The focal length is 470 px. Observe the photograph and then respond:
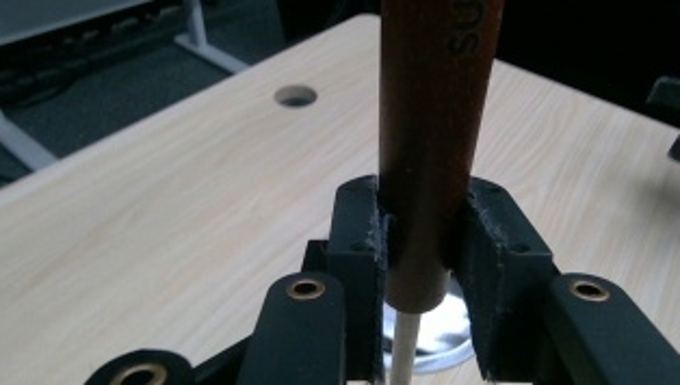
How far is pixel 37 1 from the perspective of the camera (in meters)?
1.602

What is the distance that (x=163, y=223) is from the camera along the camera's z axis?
0.402m

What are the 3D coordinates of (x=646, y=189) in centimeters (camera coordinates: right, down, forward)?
(30.8, -0.3, 44.7)

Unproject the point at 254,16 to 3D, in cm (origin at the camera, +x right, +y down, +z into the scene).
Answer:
(-40.1, -83.7, 225.0)

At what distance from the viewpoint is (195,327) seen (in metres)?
0.331

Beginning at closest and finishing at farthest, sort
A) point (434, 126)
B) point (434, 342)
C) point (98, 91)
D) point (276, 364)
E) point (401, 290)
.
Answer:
point (276, 364) < point (434, 126) < point (401, 290) < point (434, 342) < point (98, 91)

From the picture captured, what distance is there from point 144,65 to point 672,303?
1.940 m

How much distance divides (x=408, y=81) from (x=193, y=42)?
204.3 centimetres

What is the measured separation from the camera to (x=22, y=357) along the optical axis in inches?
12.42

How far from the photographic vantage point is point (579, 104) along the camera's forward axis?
0.552 m

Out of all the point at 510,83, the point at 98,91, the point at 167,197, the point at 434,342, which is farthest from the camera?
the point at 98,91

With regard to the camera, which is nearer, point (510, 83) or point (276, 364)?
point (276, 364)

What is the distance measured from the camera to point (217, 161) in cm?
46.3

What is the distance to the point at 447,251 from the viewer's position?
10.1 centimetres

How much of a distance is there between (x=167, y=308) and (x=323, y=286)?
0.303 meters

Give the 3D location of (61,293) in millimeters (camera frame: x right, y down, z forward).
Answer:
(-198, 72, 351)

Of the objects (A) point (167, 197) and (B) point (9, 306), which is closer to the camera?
(B) point (9, 306)

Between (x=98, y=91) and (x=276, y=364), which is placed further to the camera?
(x=98, y=91)

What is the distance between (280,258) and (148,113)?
1.461 metres

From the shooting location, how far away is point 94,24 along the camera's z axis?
2028mm

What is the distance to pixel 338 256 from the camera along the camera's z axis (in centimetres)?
7.5

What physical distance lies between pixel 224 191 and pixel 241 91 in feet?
0.563

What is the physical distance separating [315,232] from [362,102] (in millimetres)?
209
